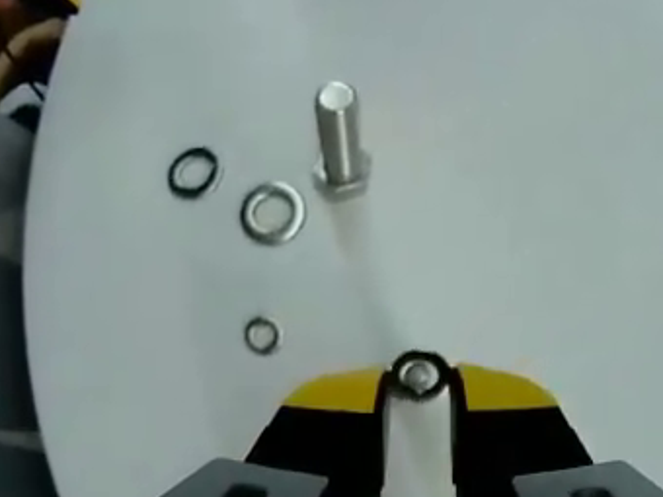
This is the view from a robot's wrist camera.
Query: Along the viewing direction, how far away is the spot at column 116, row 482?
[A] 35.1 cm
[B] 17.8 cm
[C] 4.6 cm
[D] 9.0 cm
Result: B
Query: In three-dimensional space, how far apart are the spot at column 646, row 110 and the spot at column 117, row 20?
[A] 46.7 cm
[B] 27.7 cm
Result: A
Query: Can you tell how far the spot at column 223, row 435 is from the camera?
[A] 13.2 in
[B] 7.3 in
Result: B
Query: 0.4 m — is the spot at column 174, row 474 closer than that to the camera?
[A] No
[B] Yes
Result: B
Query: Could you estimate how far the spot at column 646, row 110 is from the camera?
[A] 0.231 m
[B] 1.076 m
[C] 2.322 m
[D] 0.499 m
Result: A
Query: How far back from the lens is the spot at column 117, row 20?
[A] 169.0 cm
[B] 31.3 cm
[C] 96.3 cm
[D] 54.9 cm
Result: B
